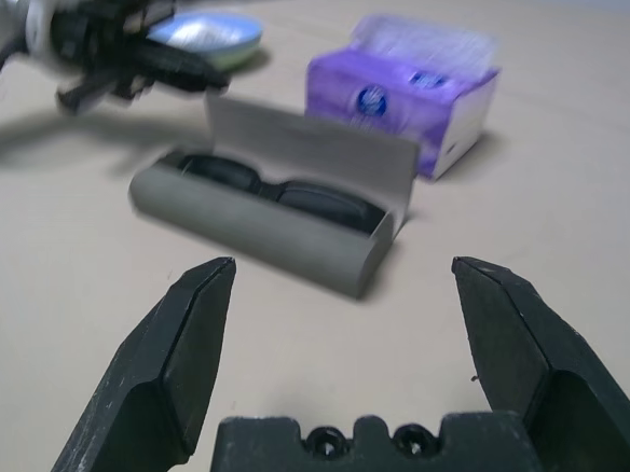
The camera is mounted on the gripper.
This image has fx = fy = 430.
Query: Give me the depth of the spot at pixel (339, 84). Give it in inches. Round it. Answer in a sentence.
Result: It's 13 inches away.
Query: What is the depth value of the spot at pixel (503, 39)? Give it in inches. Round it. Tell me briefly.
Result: Looks like 26 inches.
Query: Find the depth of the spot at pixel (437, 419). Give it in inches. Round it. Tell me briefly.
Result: Approximately 7 inches.
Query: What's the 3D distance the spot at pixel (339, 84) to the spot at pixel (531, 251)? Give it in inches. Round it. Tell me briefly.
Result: approx 7 inches
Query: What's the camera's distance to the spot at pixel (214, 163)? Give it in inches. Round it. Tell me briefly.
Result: Close to 11 inches.
